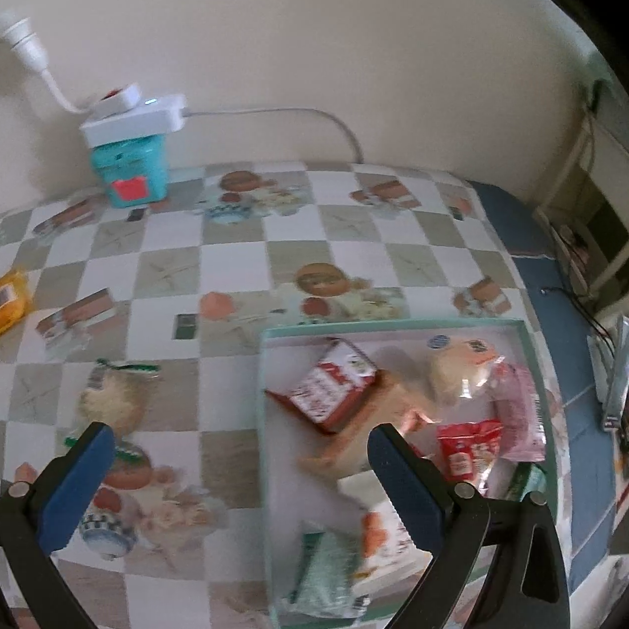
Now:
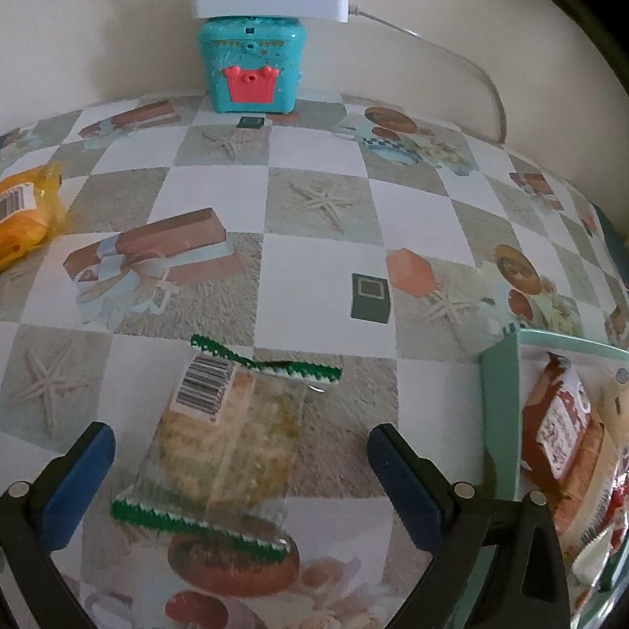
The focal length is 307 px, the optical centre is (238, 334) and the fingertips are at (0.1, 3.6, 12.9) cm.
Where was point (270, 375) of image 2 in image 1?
[123, 371]
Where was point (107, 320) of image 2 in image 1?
[60, 356]
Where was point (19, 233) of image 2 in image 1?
[9, 313]
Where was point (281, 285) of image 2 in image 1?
[139, 327]
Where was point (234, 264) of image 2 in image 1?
[117, 319]
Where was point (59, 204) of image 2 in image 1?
[28, 292]
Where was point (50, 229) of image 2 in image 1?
[26, 308]
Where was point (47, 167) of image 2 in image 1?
[18, 271]
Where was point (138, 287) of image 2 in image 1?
[74, 337]
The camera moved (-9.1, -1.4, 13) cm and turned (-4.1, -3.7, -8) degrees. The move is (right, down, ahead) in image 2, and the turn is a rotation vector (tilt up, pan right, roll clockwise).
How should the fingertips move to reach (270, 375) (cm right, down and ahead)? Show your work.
Same point in image 1: (123, 371)
Lens distortion: too large to triangulate
Depth ~ 10.9 cm
Right of the camera = (x - centre x) * depth / focal length = (270 - 238) * 10.9 / 307 = 1.1 cm
Down from the camera = (y - centre y) * depth / focal length = (375 - 334) * 10.9 / 307 = 1.5 cm
From the fingertips = (right, down, depth) - fingertips = (1.1, 1.5, 10.9) - (0.1, 3.6, 12.9) = (1.0, -2.1, -2.0) cm
Between the fingers? no
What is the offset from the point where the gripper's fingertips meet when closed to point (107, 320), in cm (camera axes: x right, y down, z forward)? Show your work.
Same point in image 1: (60, 356)
Lens distortion: too large to triangulate
Depth ~ 14.1 cm
Right of the camera ~ -6.5 cm
Down from the camera ~ -0.7 cm
From the fingertips = (right, down, depth) - fingertips = (-6.5, -0.7, 14.1) - (0.1, 3.6, 12.9) = (-6.6, -4.3, 1.2) cm
Between the fingers? no
